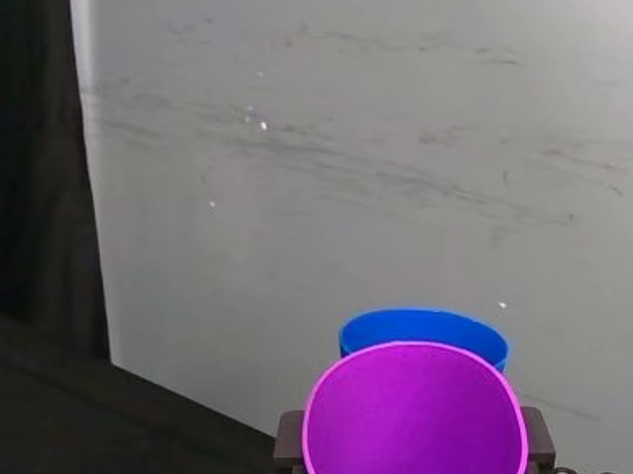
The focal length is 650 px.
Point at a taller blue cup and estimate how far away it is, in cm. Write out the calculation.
Pixel: (381, 326)
Opposite edges: (343, 328), (507, 345)
Apparent span = sqrt((507 - 343)^2 + (345 - 328)^2) = 165 px
Real span: about 6.3 cm
Distance = focal length * real span / apparent span = 650 * 6.3 / 165 = 24.8 cm
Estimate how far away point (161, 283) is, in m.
0.952
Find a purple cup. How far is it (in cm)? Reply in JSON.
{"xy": [414, 424], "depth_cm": 17.3}
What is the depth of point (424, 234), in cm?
69.1
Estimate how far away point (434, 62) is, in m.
0.644
